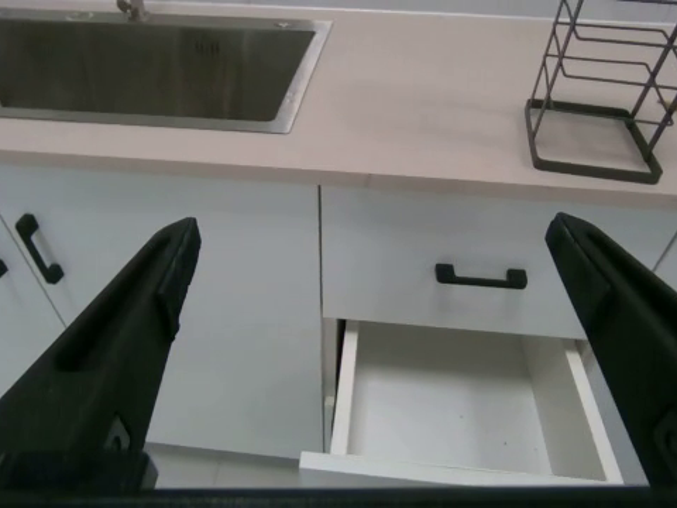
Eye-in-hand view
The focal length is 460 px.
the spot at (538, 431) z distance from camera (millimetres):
678
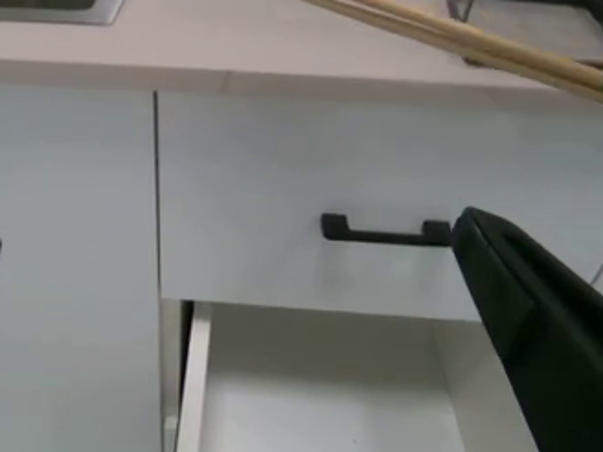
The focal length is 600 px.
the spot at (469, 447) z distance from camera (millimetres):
666
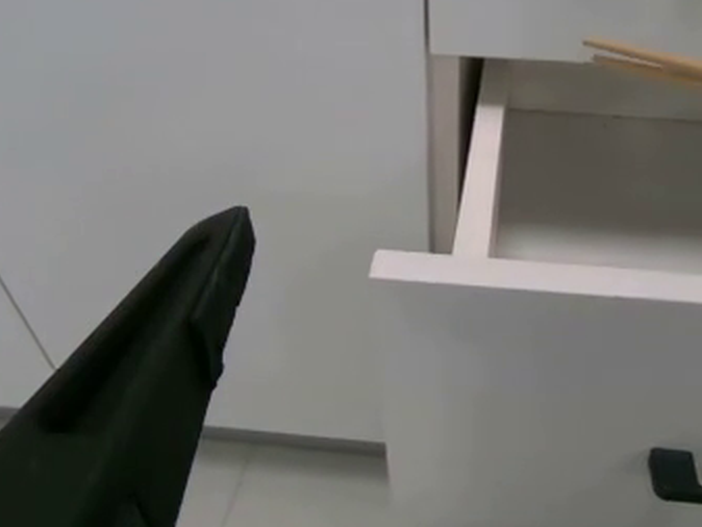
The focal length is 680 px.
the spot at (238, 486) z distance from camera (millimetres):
764
